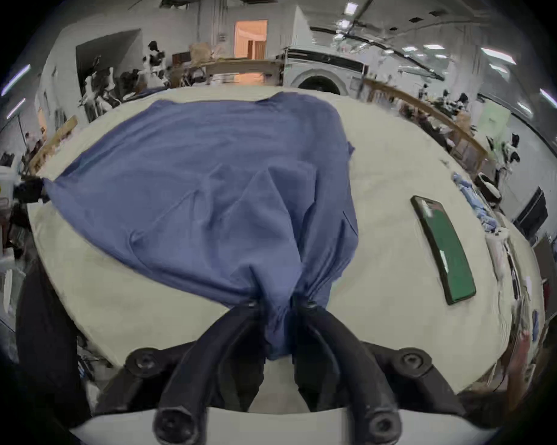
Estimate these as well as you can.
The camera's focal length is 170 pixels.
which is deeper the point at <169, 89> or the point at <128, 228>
The point at <169, 89> is the farther one.
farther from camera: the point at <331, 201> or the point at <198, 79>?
That would be the point at <198, 79>.
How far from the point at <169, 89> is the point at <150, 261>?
roughly 51.4 inches
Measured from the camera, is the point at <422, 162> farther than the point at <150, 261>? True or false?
true
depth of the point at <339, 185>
Approximately 6.9 inches.
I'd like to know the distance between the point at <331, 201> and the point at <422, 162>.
Looks like 14.5 inches.
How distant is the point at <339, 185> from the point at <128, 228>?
Around 9.2 inches.
